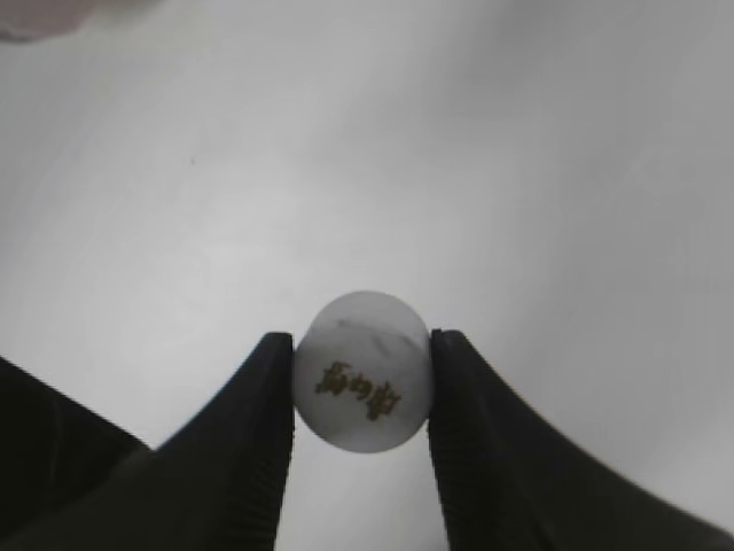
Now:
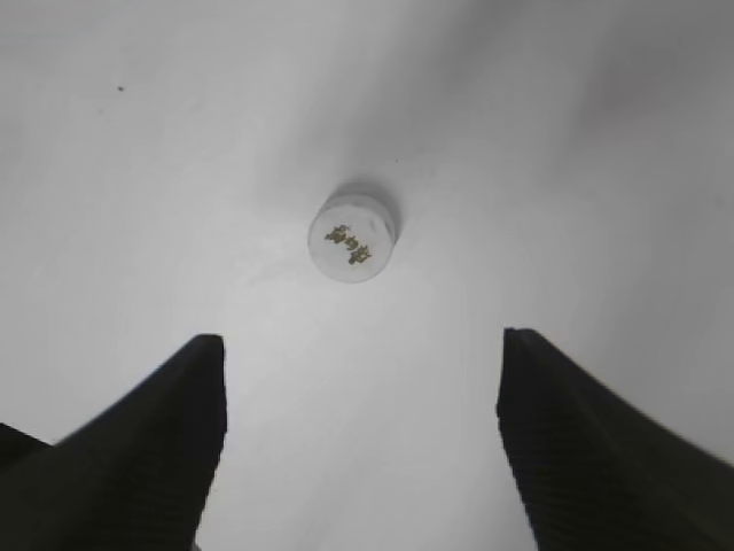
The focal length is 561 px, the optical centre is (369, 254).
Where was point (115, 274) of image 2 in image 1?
[165, 313]
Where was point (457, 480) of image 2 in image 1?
[379, 491]
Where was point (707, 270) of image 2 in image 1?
[557, 371]
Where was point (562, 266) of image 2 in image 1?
hidden
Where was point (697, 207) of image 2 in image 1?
[555, 331]
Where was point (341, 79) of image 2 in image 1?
[349, 215]
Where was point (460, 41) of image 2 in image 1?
[427, 208]
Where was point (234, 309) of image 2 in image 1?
[246, 349]
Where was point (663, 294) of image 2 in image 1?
[529, 382]
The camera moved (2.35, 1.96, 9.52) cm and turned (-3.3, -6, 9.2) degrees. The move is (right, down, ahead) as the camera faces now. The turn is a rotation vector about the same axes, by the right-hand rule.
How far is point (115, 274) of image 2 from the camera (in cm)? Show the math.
Match in image 1: (165, 313)
Lens distortion: small
With the camera's turn undone = (165, 313) rotated by (3.3, 6, -9.2) degrees = (239, 305)
Parallax in x = 239 - 115 = 124 px
Pixels from centre = 239 - 369 = -130 px
Depth = (focal length * move right - pixels from centre * move ahead) / parallax = (561 * 2.35 - (-130) * 9.52) / 124 = (1318.35 - (-1237.6)) / 124 = 2555.95 / 124 = 20.6 cm
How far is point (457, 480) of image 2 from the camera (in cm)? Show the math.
Match in image 1: (379, 491)
Lens distortion: small
With the camera's turn undone = (379, 491) rotated by (3.3, 6, -9.2) degrees = (472, 447)
Parallax in y = 447 - 480 = -33 px
Pixels from centre = 447 - 254 = 193 px
Depth = (focal length * move down - pixels from centre * move ahead) / parallax = (561 * 1.96 - 193 * 9.52) / (-33) = (1099.56 - 1837.36) / (-33) = -737.8 / (-33) = 22.4 cm
